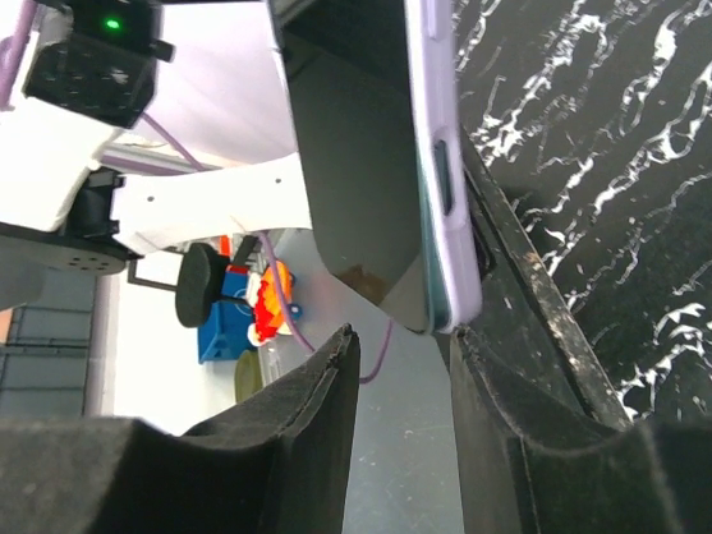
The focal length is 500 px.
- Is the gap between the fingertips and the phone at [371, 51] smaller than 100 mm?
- yes
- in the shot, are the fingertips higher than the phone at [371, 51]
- no
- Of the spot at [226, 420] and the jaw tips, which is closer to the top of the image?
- the jaw tips
